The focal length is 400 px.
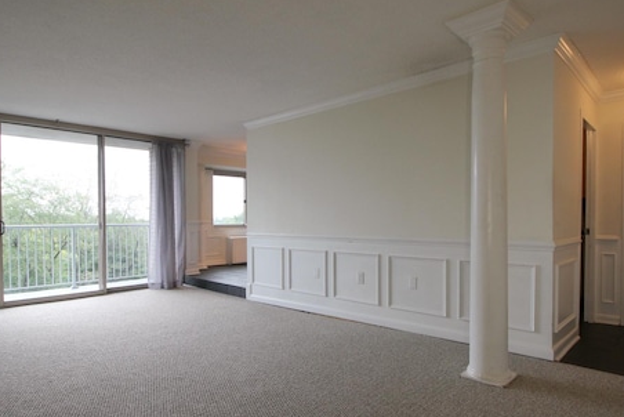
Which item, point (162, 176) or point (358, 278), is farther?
point (162, 176)

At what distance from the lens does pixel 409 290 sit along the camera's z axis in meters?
3.84

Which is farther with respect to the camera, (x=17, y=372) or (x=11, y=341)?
(x=11, y=341)

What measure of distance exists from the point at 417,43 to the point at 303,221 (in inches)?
95.5

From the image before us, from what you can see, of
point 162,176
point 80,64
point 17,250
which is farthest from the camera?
point 162,176

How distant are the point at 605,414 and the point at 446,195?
196cm

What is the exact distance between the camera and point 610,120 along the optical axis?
13.7 feet

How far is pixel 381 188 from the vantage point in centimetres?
409

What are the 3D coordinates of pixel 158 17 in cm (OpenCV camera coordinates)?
(-102, -126, 274)

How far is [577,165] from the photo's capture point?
3.57 metres

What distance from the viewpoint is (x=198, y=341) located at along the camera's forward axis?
356 centimetres

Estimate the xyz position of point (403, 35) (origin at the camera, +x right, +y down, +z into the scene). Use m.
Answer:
(0.67, -1.26, 3.00)

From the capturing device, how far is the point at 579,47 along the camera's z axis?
10.4 ft

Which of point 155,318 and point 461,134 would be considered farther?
point 155,318

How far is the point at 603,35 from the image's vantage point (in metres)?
2.95

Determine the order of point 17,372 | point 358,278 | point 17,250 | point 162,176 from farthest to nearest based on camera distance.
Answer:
point 162,176 > point 17,250 > point 358,278 > point 17,372

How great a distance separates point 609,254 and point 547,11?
278 centimetres

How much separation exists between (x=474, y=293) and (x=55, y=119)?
5529 millimetres

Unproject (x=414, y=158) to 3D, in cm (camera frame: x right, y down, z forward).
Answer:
(98, -47, 383)

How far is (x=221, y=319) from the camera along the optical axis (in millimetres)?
4345

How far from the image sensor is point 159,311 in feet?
15.6

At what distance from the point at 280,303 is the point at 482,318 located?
9.38 feet

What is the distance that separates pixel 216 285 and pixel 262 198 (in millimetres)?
1664
